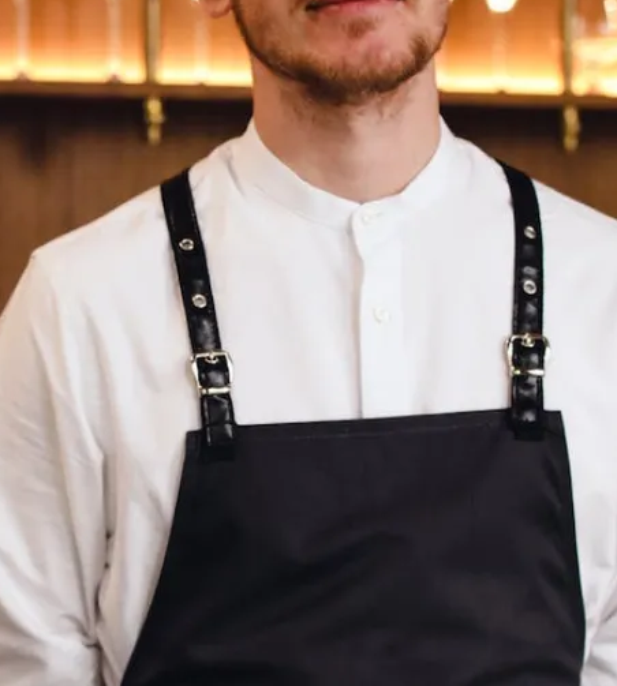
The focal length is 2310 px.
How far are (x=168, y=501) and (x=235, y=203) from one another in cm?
25

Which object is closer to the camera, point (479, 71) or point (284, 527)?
point (284, 527)

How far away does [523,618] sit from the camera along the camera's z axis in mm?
1721

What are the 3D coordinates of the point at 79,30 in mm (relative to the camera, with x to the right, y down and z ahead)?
(-318, -435, 3201)

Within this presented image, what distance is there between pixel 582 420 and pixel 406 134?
0.26 m

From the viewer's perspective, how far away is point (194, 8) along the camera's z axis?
326 cm

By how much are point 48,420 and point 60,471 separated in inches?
1.6

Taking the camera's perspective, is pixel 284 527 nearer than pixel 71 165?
Yes

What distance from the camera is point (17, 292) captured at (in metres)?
1.84

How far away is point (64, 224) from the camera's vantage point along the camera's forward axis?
10.5ft

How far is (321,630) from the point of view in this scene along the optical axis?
5.50 feet

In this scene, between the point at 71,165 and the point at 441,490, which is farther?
the point at 71,165

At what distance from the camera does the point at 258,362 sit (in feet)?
5.86

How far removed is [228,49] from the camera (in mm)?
3281

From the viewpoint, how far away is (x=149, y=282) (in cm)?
180

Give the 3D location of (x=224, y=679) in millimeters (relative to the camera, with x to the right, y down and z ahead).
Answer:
(-61, 246, 1696)

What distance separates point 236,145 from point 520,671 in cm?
49

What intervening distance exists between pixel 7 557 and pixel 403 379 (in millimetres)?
337

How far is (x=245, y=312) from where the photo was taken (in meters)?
1.80

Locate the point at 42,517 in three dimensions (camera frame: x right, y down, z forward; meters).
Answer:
(-0.21, 0.14, 1.80)

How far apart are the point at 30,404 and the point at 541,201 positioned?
0.45m
